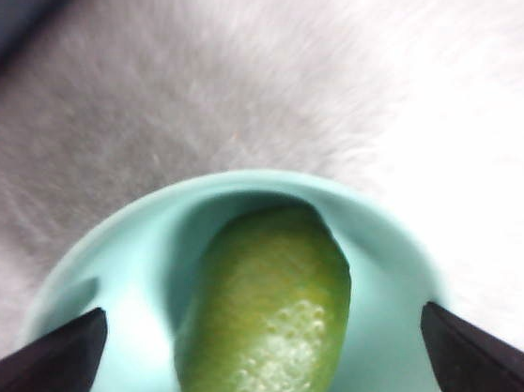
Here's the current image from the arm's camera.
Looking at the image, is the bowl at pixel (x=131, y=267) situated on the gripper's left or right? left
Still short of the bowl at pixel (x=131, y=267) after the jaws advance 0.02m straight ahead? yes
